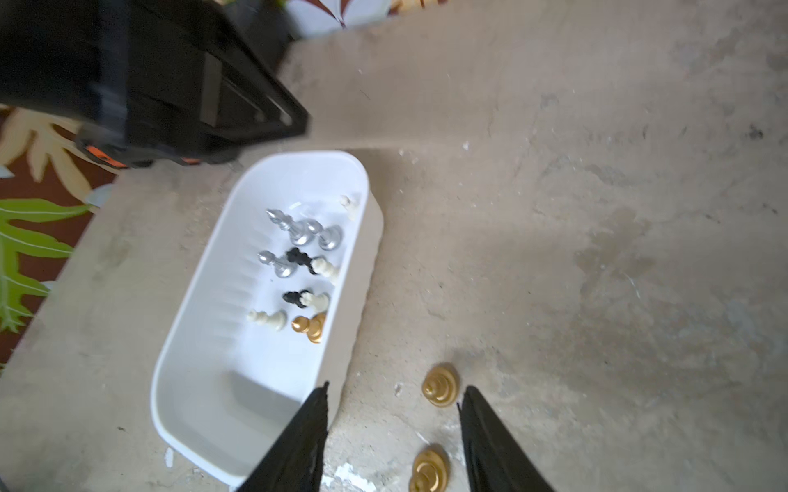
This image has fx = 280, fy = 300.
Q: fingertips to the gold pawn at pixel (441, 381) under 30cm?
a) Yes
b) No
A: a
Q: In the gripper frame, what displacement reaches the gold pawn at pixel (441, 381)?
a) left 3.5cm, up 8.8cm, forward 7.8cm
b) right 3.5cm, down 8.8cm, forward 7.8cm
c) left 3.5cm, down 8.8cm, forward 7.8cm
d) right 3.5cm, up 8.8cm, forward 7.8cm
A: b
